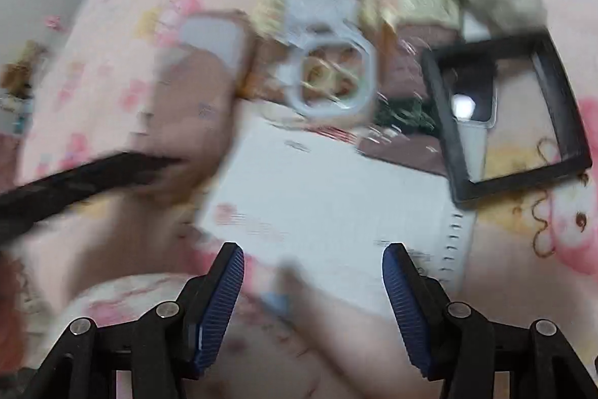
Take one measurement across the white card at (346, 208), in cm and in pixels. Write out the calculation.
Physical size ≈ 6.7 cm
Endpoints: (316, 287), (366, 157)
Size in pixels = √((366 − 316)² + (287 − 157)²) = 139 px
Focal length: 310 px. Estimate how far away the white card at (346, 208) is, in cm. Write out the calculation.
Distance from the camera = focal length × physical size ÷ size in pixels = 310 × 6.7 ÷ 139 = 14.9 cm
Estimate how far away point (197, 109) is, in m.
0.19
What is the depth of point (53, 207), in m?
0.10
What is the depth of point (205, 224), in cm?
18.0
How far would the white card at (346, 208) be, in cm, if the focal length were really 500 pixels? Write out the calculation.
Distance from the camera = focal length × physical size ÷ size in pixels = 500 × 6.7 ÷ 139 = 24.1 cm
